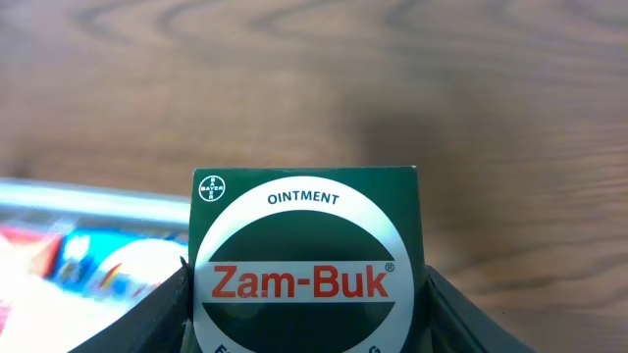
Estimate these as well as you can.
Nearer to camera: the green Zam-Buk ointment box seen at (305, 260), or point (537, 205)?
Pretty sure it's the green Zam-Buk ointment box seen at (305, 260).
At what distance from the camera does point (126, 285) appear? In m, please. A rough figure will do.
Roughly 0.22 m from the viewpoint.
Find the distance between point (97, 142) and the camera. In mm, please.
I'd say 304 mm.
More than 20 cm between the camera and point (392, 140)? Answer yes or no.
Yes
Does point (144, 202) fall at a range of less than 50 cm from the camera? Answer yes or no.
Yes
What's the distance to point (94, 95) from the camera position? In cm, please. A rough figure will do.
The depth is 32 cm.
